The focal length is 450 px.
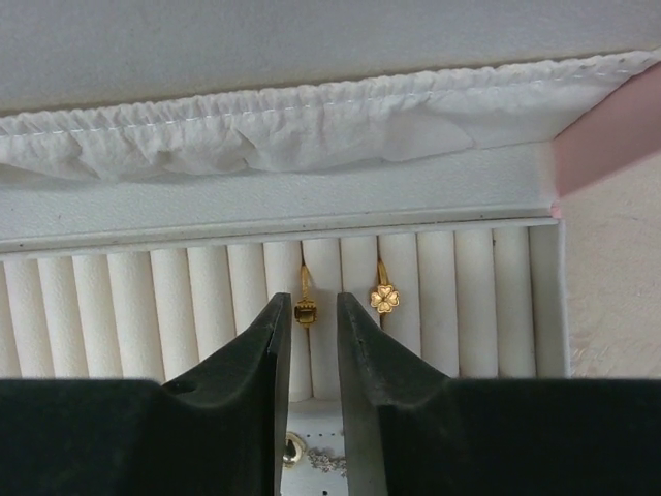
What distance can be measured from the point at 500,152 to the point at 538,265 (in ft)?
0.14

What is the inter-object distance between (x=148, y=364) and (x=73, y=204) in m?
0.06

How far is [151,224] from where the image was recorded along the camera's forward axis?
0.475 ft

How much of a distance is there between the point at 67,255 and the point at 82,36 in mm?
105

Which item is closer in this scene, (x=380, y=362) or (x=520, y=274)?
(x=380, y=362)

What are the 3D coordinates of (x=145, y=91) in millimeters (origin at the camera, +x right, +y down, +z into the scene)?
(-38, -32, 91)

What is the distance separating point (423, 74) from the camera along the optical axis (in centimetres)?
9.3

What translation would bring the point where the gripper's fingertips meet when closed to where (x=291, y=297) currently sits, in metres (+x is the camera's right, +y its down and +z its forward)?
(-0.008, 0.000, 0.008)

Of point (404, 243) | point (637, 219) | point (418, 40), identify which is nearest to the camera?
point (418, 40)

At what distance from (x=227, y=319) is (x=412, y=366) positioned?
0.09m

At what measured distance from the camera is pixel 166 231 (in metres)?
0.15

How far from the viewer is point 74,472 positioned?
0.03m

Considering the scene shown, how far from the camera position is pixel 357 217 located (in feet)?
0.48

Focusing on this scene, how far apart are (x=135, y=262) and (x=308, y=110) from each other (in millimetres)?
93

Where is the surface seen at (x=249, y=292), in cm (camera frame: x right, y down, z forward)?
(-2.9, 1.6, 15.7)

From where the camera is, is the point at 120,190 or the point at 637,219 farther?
the point at 637,219

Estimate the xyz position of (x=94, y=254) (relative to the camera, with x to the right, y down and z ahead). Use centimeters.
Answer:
(-8.3, 0.2, 15.5)

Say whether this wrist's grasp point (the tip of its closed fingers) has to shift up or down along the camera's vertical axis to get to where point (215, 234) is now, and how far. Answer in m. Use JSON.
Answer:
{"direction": "up", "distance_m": 0.022}

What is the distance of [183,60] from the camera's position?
3.26 inches

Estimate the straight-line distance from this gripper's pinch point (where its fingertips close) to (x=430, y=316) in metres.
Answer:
0.04

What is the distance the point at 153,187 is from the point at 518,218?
118mm

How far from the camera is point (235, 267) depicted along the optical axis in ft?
0.51

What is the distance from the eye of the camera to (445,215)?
146mm

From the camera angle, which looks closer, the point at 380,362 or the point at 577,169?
the point at 380,362

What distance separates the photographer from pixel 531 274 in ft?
0.52

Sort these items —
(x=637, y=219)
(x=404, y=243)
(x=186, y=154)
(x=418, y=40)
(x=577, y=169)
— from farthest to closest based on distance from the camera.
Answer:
(x=637, y=219) > (x=404, y=243) > (x=577, y=169) > (x=186, y=154) > (x=418, y=40)

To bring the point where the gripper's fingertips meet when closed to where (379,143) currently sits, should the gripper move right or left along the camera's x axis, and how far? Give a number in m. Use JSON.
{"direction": "right", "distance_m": 0.018}
